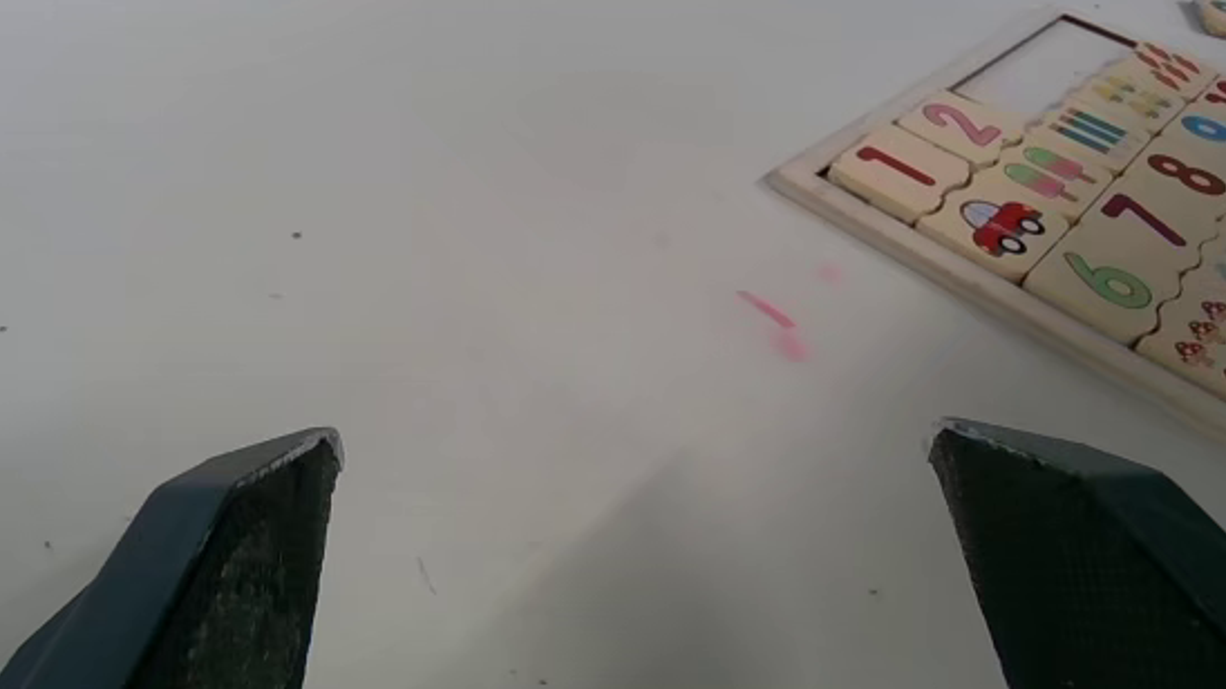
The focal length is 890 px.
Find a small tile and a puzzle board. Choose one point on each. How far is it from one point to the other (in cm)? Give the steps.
Small tile: at (896, 171), depth ≈ 23.1 cm
Puzzle board: at (1074, 177), depth ≈ 24.1 cm
Gap in the image plane ≈ 5.4 cm
Depth gap = 24.1 - 23.1 = 1.0 cm
Straight-line distance = sqrt(gap in the image plane^2 + depth gap^2) = sqrt(5.4^2 + 1.0^2) = 5.5 cm
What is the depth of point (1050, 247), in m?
0.215
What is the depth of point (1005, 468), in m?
0.088
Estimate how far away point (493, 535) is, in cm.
14.3
